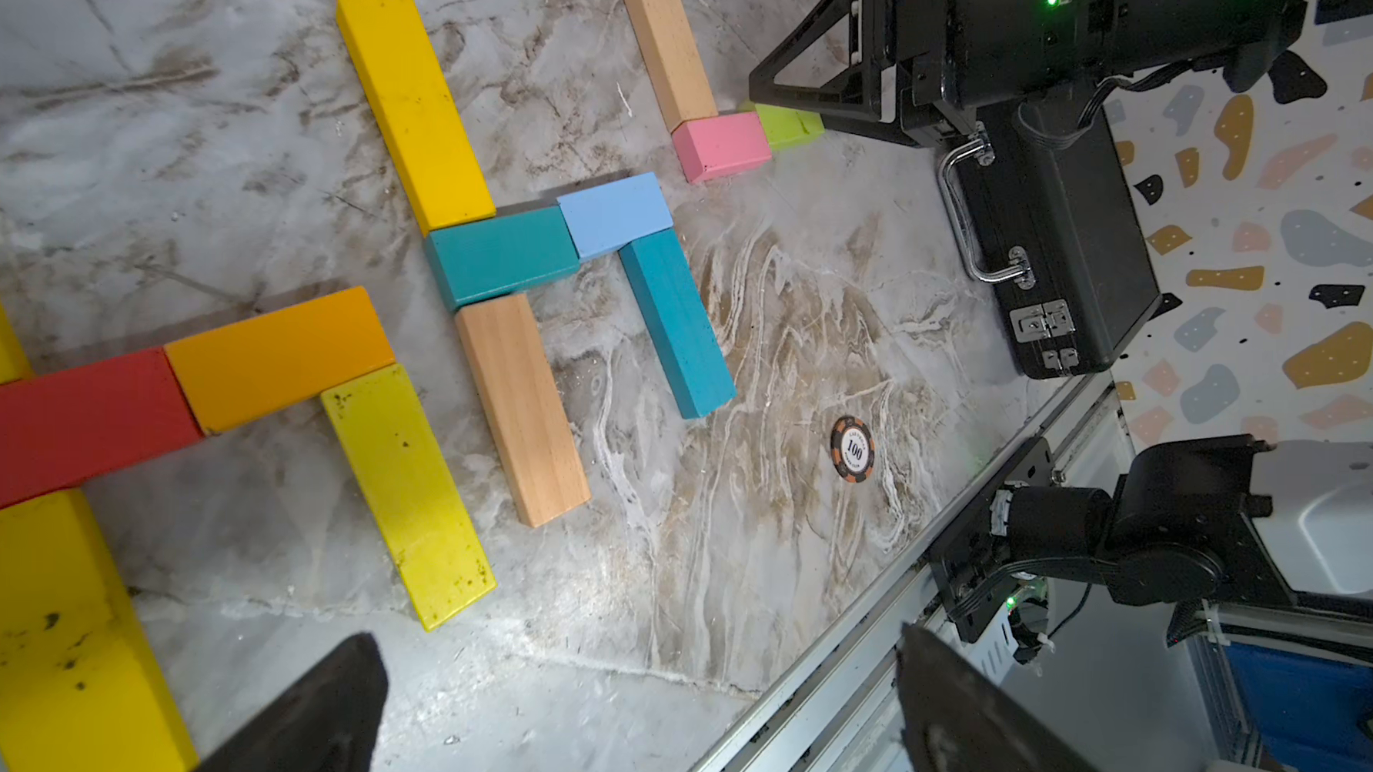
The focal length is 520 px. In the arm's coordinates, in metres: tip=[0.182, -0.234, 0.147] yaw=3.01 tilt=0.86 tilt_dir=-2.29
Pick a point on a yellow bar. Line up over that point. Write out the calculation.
Yellow bar: at (378, 416)
Spot straight below the gripper: (465, 569)
Error right in the picture ≈ -0.034 m
Error up in the picture ≈ 0.051 m
Picture right, in the arm's axes = (cos(yaw), sin(yaw)) = (cos(3.01), sin(3.01)) = (-0.991, 0.131)
Picture up, in the arm's axes = (-sin(yaw), cos(yaw)) = (-0.131, -0.991)
Move = error right × picture right + error up × picture up = -0.034 × (-0.991, 0.131) + 0.051 × (-0.131, -0.991) = (0.027, -0.055) m
New position = tip + move = (0.182, -0.234) + (0.027, -0.055) = (0.209, -0.289) m
Length of the move = √(0.027² + (-0.055)²) = 0.061 m
Already lined up (within 0.02 m)? 0.061 ≥ 0.02, so no
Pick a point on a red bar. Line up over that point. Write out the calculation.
Red bar: at (126, 426)
Spot straight below the gripper: (465, 569)
Error right in the picture ≈ -0.101 m
Error up in the picture ≈ 0.045 m
Picture right, in the arm's axes = (cos(yaw), sin(yaw)) = (cos(3.01), sin(3.01)) = (-0.991, 0.131)
Picture up, in the arm's axes = (-sin(yaw), cos(yaw)) = (-0.131, -0.991)
Move = error right × picture right + error up × picture up = -0.101 × (-0.991, 0.131) + 0.045 × (-0.131, -0.991) = (0.094, -0.058) m
New position = tip + move = (0.182, -0.234) + (0.094, -0.058) = (0.276, -0.292) m
Length of the move = √(0.094² + (-0.058)²) = 0.110 m
Already lined up (within 0.02 m)? 0.110 ≥ 0.02, so no
